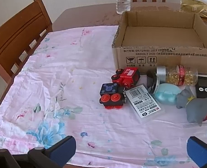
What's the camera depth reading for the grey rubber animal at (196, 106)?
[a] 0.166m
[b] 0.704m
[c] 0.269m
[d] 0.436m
c
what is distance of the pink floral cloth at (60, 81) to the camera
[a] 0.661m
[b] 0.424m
b
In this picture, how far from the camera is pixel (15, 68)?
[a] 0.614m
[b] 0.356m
a
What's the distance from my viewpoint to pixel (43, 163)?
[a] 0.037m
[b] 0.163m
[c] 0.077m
c
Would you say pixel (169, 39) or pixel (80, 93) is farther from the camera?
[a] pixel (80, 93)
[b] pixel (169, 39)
b
